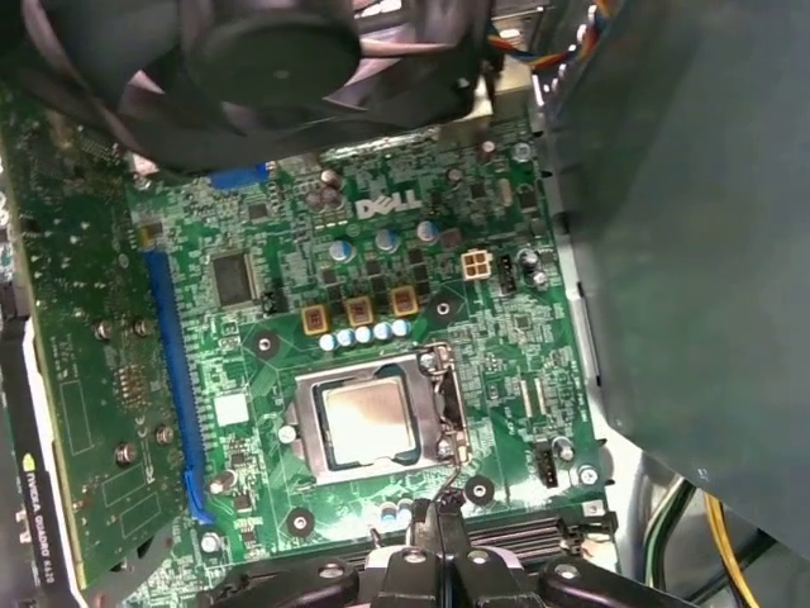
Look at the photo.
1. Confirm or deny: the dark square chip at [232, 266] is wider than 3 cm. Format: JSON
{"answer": false}
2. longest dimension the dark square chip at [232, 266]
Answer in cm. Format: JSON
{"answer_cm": 2.1}
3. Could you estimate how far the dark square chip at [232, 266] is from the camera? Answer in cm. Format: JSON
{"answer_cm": 20.7}
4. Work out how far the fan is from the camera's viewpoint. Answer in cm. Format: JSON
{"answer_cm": 10.8}
